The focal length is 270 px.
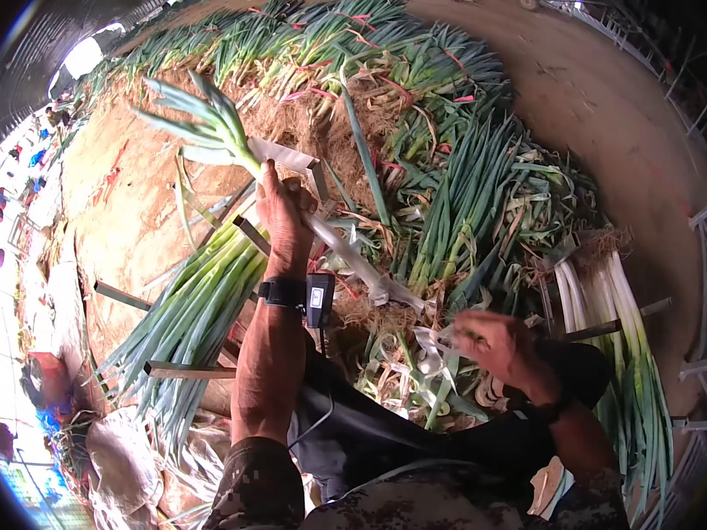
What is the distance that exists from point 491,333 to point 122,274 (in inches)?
63.38

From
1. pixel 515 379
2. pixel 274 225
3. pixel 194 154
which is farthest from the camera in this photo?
pixel 194 154

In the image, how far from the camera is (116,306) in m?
0.983

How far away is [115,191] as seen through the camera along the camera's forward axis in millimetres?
1306

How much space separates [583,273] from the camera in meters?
0.597

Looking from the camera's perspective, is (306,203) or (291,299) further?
(306,203)

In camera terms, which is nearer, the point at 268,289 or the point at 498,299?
the point at 268,289

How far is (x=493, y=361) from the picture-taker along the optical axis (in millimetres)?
295

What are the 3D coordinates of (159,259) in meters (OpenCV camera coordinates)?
(-0.917, -0.024, 1.042)

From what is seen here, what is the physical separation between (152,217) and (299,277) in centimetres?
133.4

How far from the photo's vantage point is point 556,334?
1.972 feet

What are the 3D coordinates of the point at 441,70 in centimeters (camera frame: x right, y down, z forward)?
(35.1, -79.4, 85.3)

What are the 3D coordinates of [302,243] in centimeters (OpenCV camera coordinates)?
(-6.9, -2.9, 36.6)

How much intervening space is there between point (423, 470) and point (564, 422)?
0.239 metres

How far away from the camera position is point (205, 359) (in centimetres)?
57.6

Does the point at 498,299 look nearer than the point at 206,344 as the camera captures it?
No

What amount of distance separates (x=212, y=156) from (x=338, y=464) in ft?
1.866

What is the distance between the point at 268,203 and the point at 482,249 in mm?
722

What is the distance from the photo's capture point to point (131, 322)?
95.2cm

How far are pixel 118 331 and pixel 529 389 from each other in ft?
5.096

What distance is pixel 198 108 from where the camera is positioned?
0.377 m

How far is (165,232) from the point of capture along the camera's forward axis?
43.19 inches

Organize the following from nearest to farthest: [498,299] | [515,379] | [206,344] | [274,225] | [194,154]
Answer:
[515,379], [274,225], [194,154], [206,344], [498,299]
